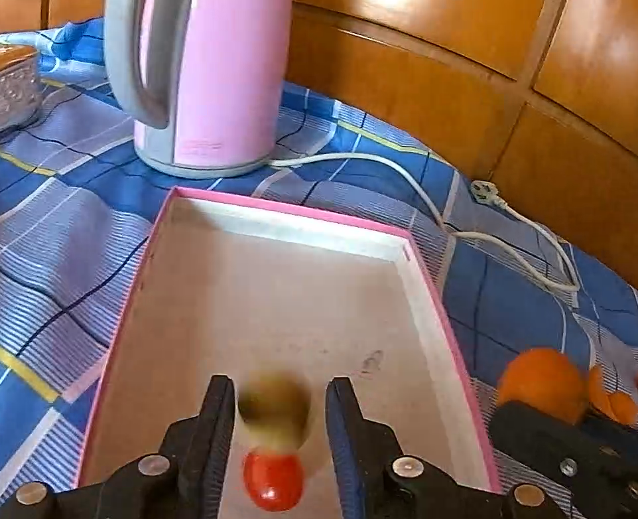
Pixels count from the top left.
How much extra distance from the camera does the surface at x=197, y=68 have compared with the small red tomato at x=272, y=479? 0.141 meters more distance.
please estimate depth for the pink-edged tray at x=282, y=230 About 0.306 meters.
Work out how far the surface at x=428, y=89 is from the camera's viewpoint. I'd say 0.471 meters.
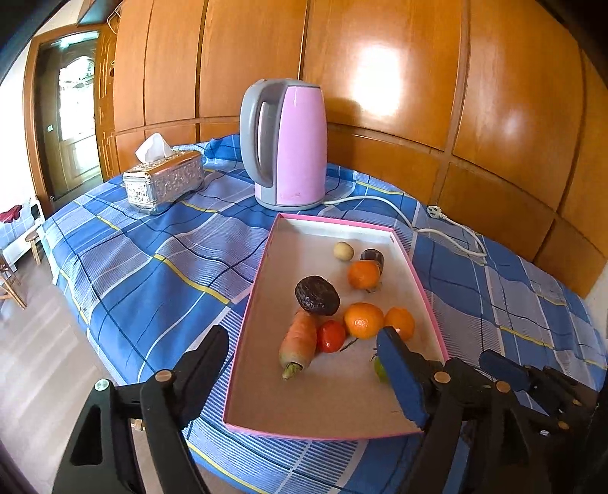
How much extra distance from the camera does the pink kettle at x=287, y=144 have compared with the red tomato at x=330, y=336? 0.152 meters more distance.
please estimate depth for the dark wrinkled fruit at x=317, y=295 About 0.207 meters.
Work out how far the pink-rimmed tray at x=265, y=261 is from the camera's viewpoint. I'd say 0.279 meters.
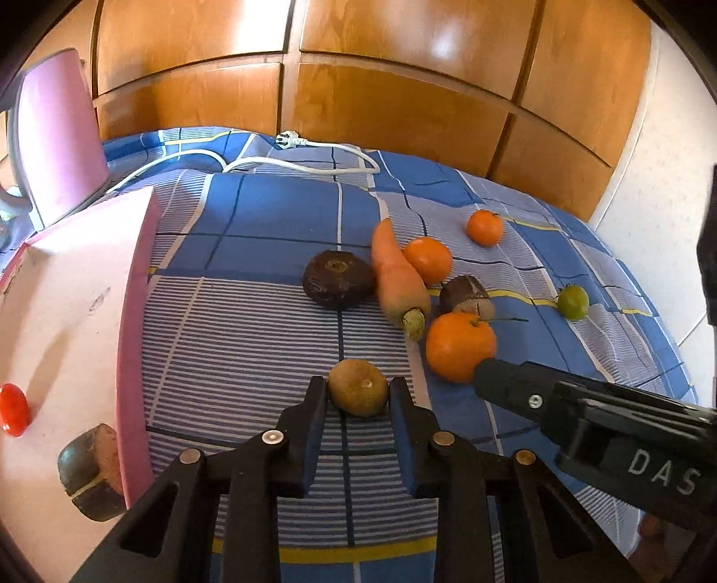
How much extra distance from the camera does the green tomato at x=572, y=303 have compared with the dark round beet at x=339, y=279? 0.034 meters more distance.
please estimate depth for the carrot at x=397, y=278 About 0.159 meters.
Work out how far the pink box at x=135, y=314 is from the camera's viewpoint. I'd say 0.114 meters.
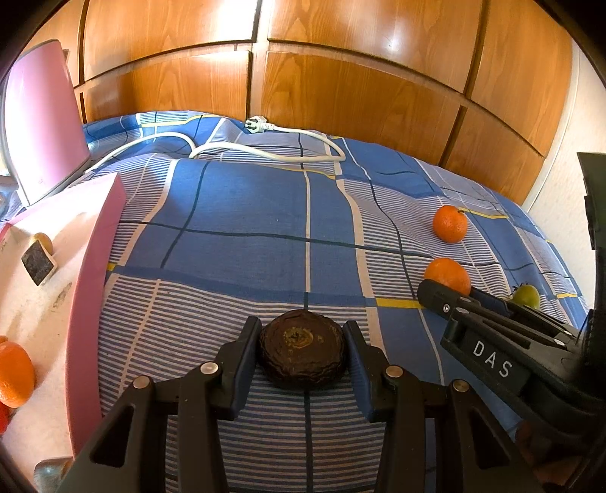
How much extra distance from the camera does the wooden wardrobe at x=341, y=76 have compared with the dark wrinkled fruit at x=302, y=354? 0.188 meters more distance.
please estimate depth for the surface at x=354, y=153 About 0.308 meters.
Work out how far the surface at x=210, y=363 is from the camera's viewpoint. I'd say 0.077 meters.
